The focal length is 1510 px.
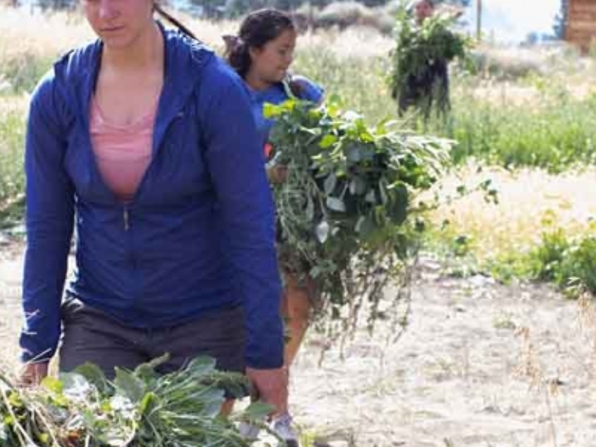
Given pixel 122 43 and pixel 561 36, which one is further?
pixel 561 36

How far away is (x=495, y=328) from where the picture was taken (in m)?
8.47

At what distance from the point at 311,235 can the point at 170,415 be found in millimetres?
2969

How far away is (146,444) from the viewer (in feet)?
8.79

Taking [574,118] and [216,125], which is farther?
[574,118]

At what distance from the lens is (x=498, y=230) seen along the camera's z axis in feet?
34.1

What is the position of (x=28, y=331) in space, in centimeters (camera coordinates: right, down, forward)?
(-66, 27, 369)

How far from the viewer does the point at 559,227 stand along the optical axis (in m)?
9.95

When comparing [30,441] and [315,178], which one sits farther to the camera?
[315,178]

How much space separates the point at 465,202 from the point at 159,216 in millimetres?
7840

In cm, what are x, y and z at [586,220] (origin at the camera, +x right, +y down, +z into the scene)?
(194, -2, 1016)

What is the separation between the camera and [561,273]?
9415 millimetres

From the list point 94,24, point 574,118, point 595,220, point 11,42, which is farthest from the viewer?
point 11,42

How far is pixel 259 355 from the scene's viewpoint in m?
3.52

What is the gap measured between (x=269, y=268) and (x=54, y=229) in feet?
1.83

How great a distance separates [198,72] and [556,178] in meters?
9.21

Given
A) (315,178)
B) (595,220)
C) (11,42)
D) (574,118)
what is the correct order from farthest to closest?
(11,42) → (574,118) → (595,220) → (315,178)

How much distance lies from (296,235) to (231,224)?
2123mm

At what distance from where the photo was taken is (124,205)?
142 inches

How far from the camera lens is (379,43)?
83.4 ft

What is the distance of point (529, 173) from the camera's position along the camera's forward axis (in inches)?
524

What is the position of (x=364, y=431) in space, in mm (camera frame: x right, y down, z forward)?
(285, 887, 6414)

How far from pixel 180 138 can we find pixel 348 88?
11.9 meters
